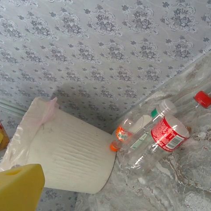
**Question:** Is the red cap at x=203, y=98 located at the right of the gripper, in this picture?
**Answer:** Yes

**Question:** How far is it, along the gripper's heading, from the fingertips to the red cap at x=203, y=98 in m? Reply in plain English.
**Answer:** 0.204 meters or so.

